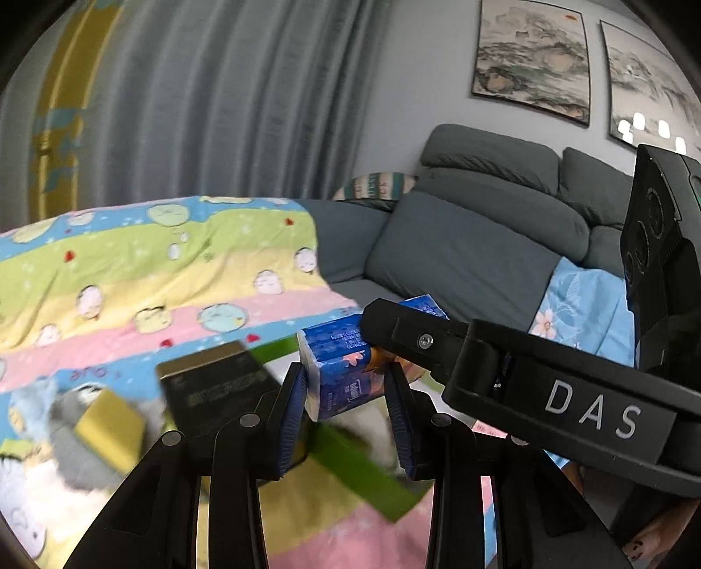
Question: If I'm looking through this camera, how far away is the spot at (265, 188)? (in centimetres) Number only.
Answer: 107.5

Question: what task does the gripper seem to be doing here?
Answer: picking up or placing a small packet

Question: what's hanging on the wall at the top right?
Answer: Two framed landscape-style paintings are hanging there.

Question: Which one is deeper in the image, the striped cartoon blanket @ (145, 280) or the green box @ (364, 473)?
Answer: striped cartoon blanket

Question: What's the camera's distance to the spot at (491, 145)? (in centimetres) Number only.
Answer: 77.9

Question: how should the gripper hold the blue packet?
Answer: gently, so it doesn't get crushed

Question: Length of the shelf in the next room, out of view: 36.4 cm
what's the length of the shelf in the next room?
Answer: The shelf in the next room is 36.4 cm long.

